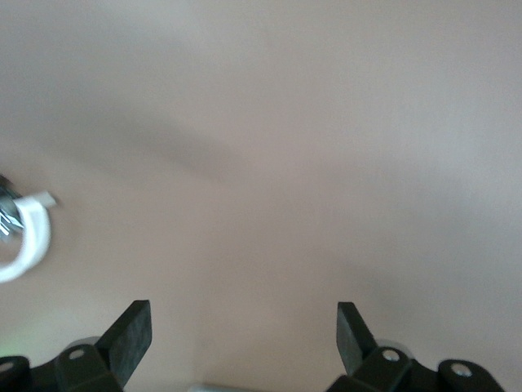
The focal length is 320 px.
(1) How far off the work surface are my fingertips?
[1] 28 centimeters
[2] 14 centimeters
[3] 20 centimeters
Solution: [3] 20 centimeters
